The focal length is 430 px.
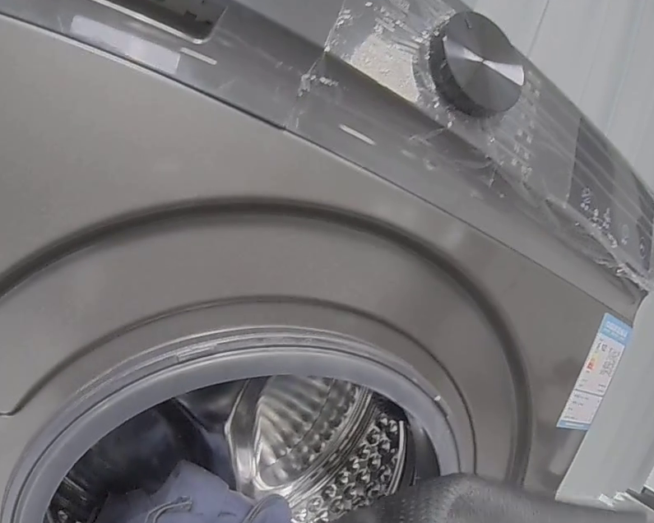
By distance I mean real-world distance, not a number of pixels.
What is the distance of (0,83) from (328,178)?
152mm

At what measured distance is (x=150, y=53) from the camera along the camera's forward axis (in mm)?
168

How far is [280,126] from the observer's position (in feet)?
0.634

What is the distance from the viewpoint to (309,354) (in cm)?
22.5

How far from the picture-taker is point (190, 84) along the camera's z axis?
176 mm

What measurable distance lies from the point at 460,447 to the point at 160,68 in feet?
1.003

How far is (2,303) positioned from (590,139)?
1.238 feet

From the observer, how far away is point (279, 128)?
0.194 meters

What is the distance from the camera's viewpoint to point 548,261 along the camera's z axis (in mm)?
277

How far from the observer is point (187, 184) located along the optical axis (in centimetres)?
18.5

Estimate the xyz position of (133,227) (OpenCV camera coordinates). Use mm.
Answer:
(-88, -16, 189)

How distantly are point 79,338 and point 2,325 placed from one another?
0.122 ft

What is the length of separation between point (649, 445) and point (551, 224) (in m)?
2.320

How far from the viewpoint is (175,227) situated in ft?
0.643

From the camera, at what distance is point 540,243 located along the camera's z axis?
0.887 ft

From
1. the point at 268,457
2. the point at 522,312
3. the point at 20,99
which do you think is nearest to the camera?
the point at 20,99

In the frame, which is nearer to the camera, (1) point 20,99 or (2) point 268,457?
(1) point 20,99

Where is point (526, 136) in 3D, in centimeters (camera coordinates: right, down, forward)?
(12.2, -8.0, 24.6)

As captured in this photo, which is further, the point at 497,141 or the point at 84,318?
the point at 497,141

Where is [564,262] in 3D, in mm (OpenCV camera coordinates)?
(173, -1, 285)

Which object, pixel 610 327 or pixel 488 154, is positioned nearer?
pixel 488 154

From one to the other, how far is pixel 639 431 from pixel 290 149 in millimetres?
2271

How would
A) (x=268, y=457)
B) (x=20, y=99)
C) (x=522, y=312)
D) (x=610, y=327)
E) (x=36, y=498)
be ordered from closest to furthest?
(x=20, y=99), (x=36, y=498), (x=522, y=312), (x=610, y=327), (x=268, y=457)
